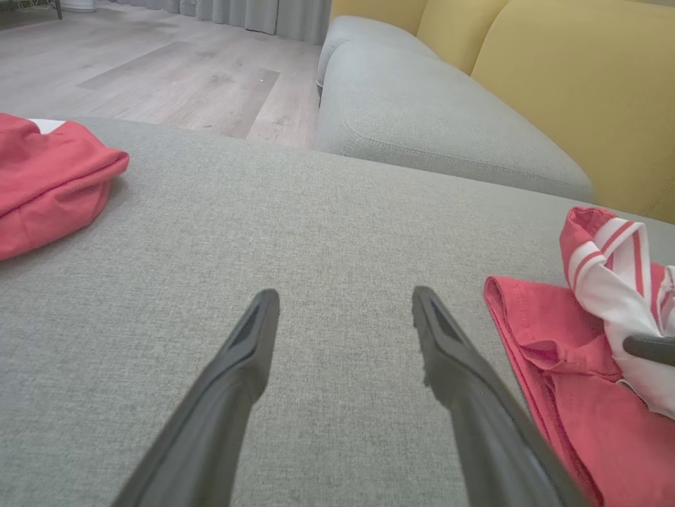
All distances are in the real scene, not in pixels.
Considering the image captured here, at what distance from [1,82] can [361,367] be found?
1.882 meters

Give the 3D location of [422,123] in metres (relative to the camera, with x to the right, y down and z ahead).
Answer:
(0.165, -0.252, 0.674)

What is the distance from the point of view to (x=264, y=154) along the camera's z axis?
0.382 metres

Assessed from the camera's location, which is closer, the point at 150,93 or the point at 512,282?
the point at 512,282

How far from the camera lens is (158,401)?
0.158 m

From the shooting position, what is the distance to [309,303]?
0.702ft

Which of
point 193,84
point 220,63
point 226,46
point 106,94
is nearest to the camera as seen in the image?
point 106,94

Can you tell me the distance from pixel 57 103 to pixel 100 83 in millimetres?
292

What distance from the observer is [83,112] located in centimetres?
123.8

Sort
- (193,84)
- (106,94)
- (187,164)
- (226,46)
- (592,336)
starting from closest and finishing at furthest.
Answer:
(592,336), (187,164), (106,94), (193,84), (226,46)

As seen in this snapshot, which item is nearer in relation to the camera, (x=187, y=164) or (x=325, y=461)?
(x=325, y=461)

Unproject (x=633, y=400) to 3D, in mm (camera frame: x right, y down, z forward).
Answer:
(170, 84, 184)

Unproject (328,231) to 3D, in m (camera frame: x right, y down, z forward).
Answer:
(-0.007, -0.018, 0.275)

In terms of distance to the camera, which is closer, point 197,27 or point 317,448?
point 317,448

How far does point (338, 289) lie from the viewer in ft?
0.750

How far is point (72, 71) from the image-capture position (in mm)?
1537

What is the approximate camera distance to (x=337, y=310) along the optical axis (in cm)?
21.5

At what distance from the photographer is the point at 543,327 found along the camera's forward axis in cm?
21.7

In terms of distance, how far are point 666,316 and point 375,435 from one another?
189 millimetres

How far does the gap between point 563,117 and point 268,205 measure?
0.940 m

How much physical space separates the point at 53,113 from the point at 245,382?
1565 millimetres

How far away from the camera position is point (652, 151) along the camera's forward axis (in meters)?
0.636

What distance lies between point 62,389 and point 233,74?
2179 mm
